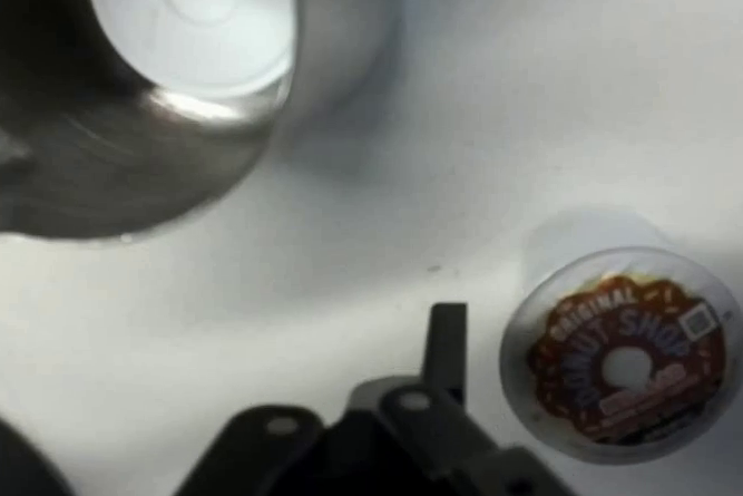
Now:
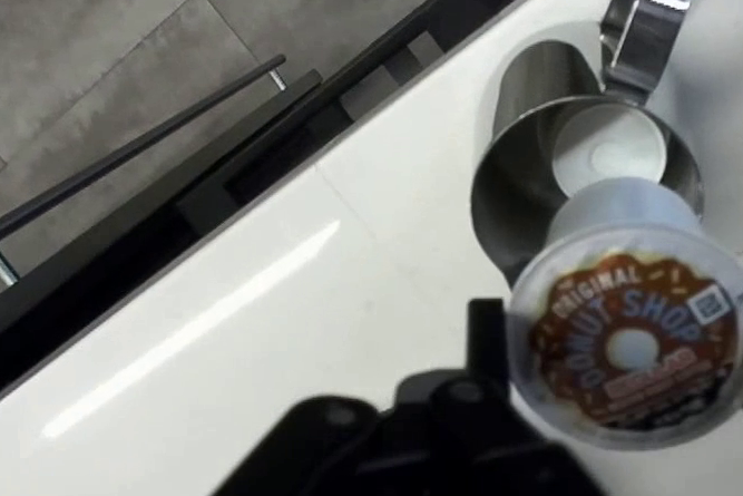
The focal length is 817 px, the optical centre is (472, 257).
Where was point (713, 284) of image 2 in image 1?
moved
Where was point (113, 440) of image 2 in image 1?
out of view
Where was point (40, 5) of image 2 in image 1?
out of view
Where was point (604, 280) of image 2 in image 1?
moved
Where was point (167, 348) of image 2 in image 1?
out of view
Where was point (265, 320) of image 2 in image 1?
out of view
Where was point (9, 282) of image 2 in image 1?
out of view
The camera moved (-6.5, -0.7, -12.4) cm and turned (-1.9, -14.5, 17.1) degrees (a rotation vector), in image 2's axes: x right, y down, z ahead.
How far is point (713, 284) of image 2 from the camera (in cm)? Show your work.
Match in image 1: it moved, so can't triangulate
Depth ≈ 15.1 cm
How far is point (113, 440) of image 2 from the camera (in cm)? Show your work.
Match in image 1: out of view, so can't triangulate
Depth ≈ 40.0 cm
